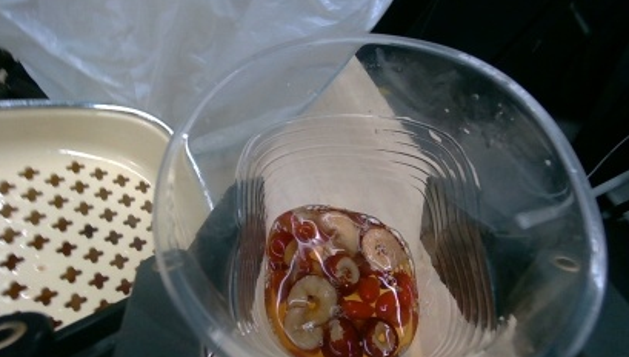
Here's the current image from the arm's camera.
**is the spot at (571, 11) closer than 1800 mm to the camera
(yes/no)**
Yes

**For this photo, is the spot at (114, 191) or the spot at (617, 14) closer to the camera?**
The spot at (114, 191)

**The spot at (156, 74) — depth?**
184 mm

**Distance of the spot at (365, 20) from camera < 82 mm? (yes/no)**
No

